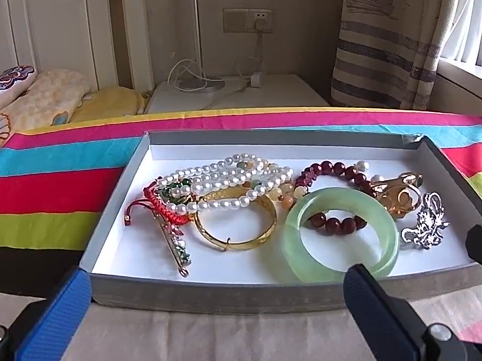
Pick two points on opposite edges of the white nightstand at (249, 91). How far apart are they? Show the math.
Physical span ≈ 51.7 cm
Endpoints: (151, 96), (313, 89)
Span in the image = sqrt((313 - 151)^2 + (96 - 89)^2) = 162 px
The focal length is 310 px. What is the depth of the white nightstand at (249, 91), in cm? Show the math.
Depth = focal length * physical span / span in the image = 310 * 51.7 / 162 = 98.9 cm
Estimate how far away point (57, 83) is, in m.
0.874
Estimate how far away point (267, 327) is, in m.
0.158
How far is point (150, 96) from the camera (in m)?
1.011
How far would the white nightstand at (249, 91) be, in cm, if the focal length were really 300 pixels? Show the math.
Depth = focal length * physical span / span in the image = 300 * 51.7 / 162 = 95.7 cm
